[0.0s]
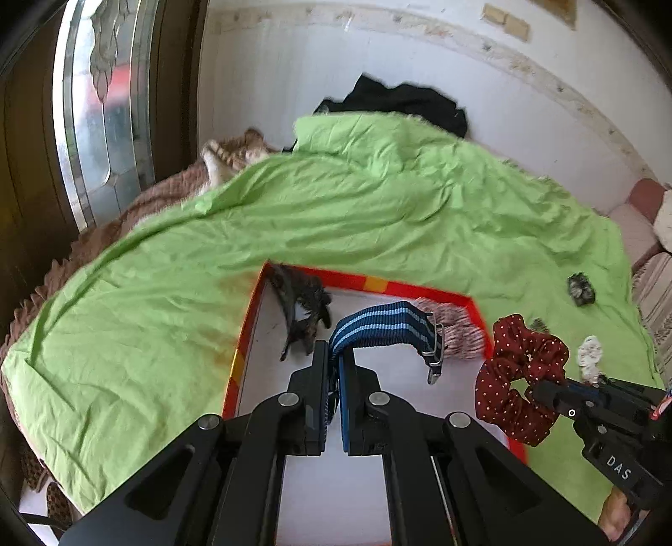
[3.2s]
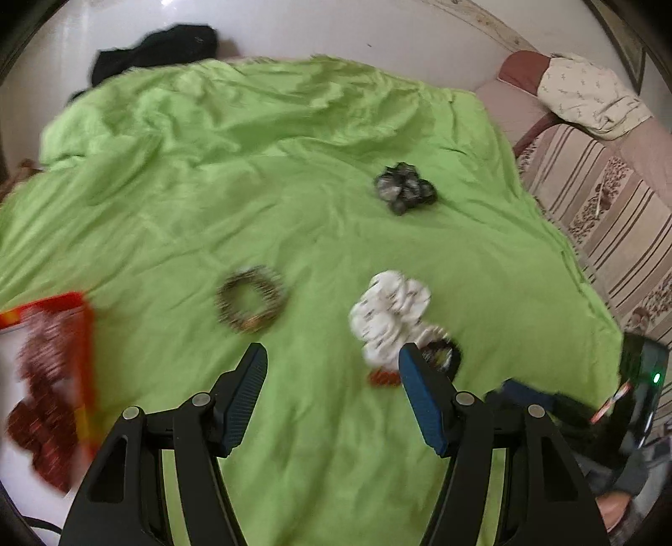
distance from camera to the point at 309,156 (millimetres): 380
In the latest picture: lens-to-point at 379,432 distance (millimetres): 177
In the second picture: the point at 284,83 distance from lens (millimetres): 336
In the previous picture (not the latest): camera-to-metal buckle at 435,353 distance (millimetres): 99
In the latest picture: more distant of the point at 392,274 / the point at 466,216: point at 466,216
